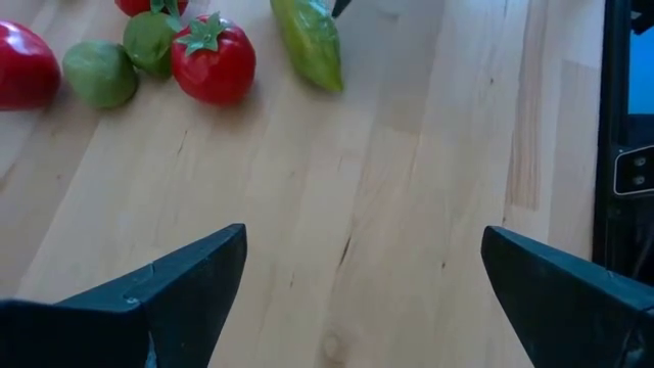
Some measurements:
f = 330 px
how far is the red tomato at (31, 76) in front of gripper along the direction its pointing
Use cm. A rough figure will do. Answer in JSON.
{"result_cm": 17}
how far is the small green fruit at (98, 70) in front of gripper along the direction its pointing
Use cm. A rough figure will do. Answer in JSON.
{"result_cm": 18}
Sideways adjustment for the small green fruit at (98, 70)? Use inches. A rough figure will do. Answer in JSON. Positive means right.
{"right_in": -8}
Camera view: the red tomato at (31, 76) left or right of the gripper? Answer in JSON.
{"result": "left"}
